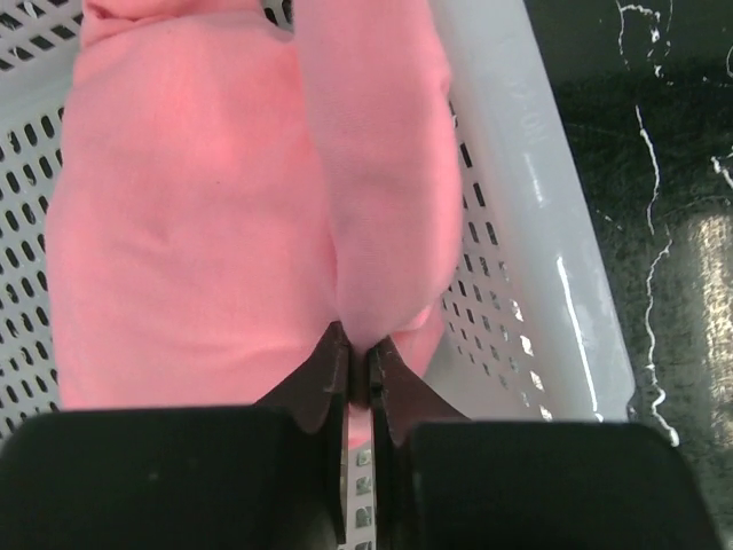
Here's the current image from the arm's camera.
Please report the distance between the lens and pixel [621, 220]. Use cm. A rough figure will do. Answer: about 19 centimetres
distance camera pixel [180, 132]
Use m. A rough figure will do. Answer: about 0.17 metres
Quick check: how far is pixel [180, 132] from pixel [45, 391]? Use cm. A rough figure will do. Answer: about 16 centimetres
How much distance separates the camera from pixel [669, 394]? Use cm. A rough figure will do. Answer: about 21 centimetres
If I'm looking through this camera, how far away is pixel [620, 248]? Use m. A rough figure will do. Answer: about 0.20 metres
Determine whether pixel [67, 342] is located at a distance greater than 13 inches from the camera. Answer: no
